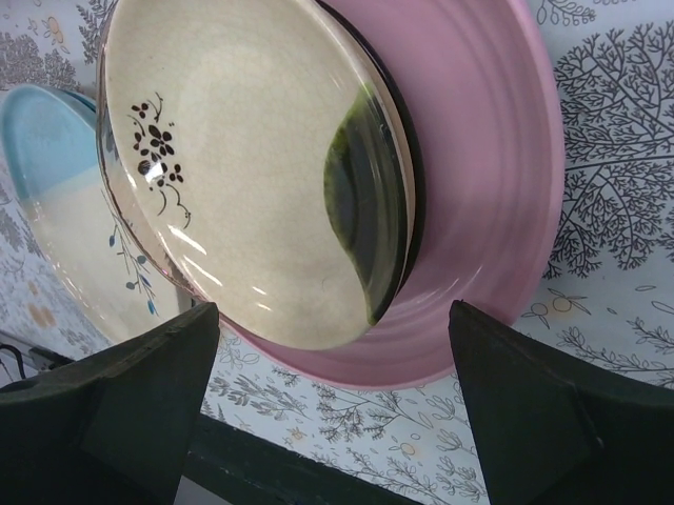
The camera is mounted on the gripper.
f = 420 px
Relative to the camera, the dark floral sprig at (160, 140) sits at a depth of 19.1 cm.
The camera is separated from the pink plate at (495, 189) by 14.4 cm.
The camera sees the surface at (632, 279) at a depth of 14.8 cm.
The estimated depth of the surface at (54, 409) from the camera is 6.2 cm.
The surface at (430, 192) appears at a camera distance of 16.7 cm.
